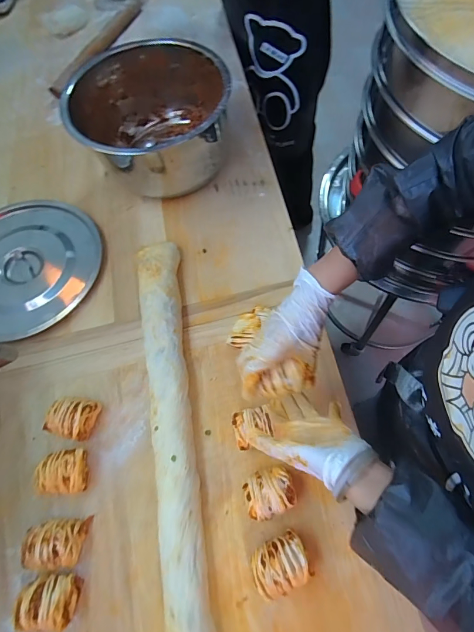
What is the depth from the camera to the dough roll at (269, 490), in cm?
49.4
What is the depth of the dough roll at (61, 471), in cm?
51.3
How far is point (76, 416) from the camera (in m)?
0.522
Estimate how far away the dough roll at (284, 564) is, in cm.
45.4
